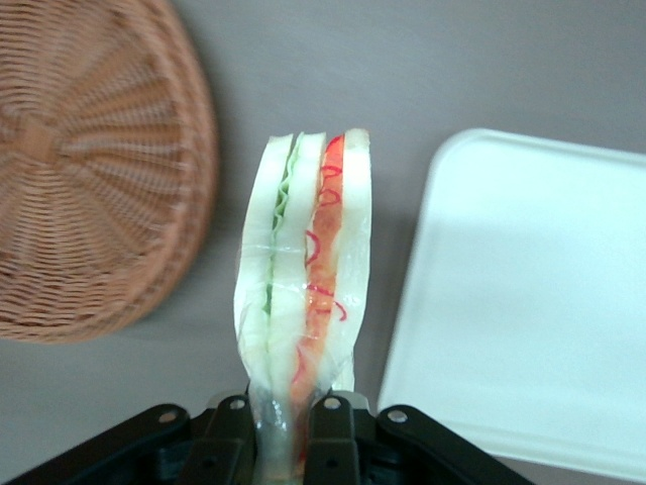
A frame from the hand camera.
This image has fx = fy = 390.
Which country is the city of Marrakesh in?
Morocco

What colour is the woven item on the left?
Brown

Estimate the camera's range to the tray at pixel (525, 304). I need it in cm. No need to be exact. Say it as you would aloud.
Thirty-two centimetres

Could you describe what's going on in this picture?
A black gripper is holding a wrapped sandwich, with its layers of white bread, green and orange-red filling showing. Behind it on a grey surface are a round woven wicker basket on the left and a white rectangular tray on the right.

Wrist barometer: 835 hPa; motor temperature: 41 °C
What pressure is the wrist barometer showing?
The wrist barometer reads 835 hPa.

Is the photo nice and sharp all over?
No, it looks rather soft and blurry, especially in the background.

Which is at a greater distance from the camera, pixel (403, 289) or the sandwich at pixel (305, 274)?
Pixel (403, 289)

